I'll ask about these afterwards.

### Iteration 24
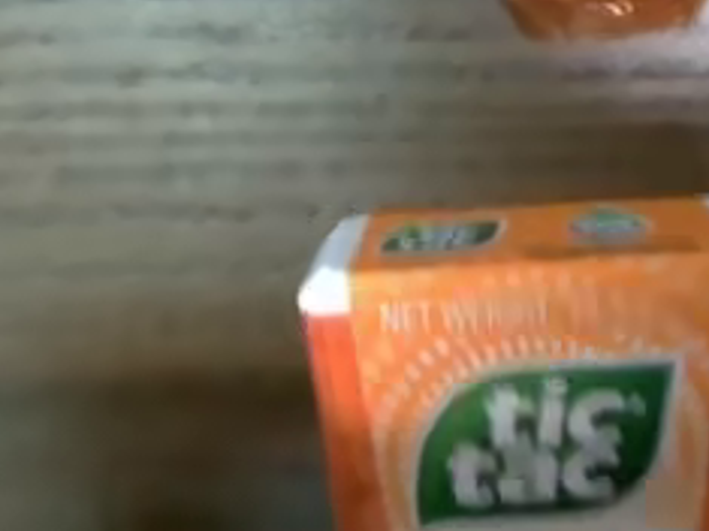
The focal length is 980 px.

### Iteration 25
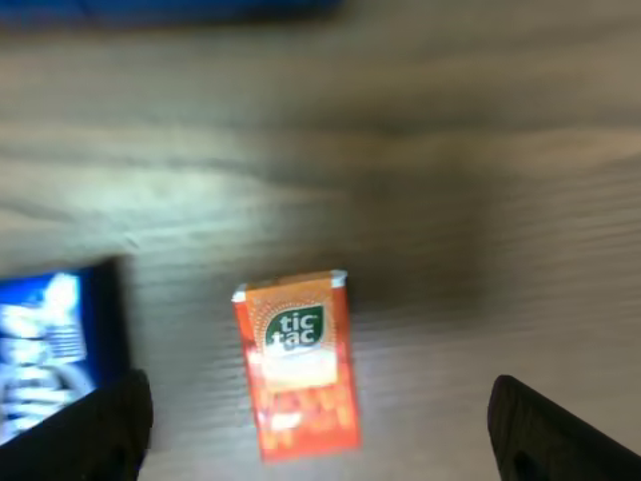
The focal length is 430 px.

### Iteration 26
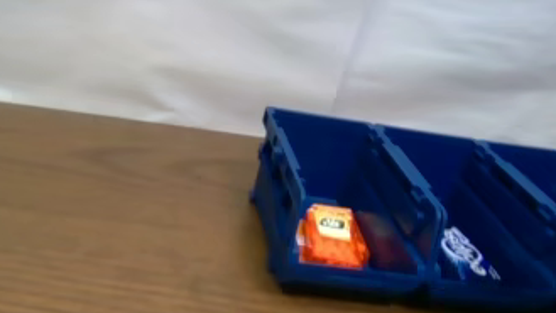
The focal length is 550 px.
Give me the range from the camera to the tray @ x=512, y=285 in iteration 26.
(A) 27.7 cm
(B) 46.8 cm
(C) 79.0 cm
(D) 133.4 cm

(B) 46.8 cm

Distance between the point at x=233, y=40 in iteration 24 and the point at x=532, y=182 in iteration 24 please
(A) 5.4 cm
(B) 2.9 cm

(B) 2.9 cm

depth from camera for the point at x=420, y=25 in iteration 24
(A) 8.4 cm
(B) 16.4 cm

(A) 8.4 cm

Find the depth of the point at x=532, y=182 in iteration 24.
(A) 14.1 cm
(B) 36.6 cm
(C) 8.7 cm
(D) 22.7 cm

(C) 8.7 cm

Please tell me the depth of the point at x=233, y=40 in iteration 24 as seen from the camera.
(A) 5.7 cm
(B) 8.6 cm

(B) 8.6 cm

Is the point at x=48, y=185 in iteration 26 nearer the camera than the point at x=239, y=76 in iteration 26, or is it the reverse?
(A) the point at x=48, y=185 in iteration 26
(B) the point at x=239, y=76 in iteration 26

(A) the point at x=48, y=185 in iteration 26

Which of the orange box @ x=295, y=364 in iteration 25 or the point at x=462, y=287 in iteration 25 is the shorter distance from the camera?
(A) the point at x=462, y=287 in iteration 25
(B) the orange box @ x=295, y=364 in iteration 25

(B) the orange box @ x=295, y=364 in iteration 25

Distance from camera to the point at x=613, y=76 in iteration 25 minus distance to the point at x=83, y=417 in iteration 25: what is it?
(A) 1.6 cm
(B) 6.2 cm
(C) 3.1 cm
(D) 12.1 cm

(D) 12.1 cm

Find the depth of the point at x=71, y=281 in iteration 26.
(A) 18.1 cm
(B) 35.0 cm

(B) 35.0 cm

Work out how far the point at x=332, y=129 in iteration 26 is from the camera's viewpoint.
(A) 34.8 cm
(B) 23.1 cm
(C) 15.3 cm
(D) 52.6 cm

(D) 52.6 cm

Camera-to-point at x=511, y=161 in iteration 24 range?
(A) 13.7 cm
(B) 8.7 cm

(B) 8.7 cm

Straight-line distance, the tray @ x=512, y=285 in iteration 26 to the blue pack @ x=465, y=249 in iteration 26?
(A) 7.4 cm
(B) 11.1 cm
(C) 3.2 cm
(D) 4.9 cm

(D) 4.9 cm

